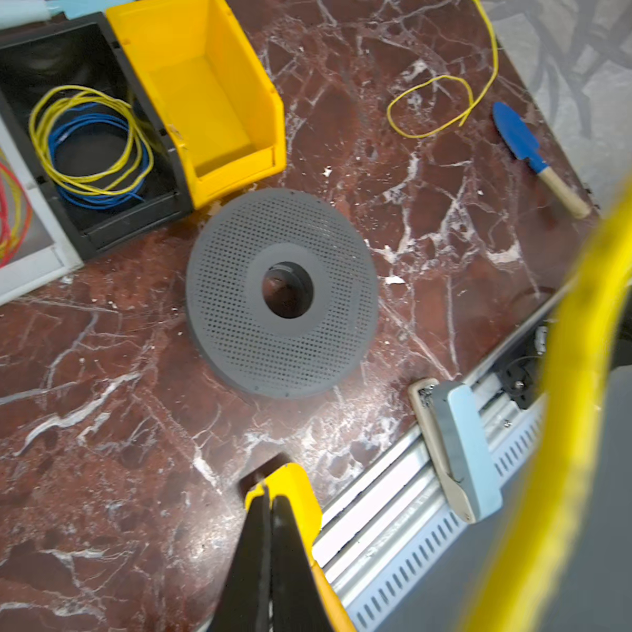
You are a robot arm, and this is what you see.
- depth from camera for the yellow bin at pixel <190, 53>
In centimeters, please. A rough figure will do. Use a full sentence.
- Along the camera's viewing axis, the yellow bin at pixel <190, 53> is 42 cm out.
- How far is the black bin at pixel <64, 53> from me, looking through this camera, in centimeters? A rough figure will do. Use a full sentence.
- Measured from the camera, the black bin at pixel <64, 53> is 34 cm away.
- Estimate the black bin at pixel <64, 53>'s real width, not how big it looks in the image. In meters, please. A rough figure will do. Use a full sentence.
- Measured across, the black bin at pixel <64, 53> comes to 0.12 m.
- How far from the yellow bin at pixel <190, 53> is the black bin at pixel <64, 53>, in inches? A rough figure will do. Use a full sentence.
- As the crow flies, the black bin at pixel <64, 53> to the yellow bin at pixel <190, 53> is 6 in.
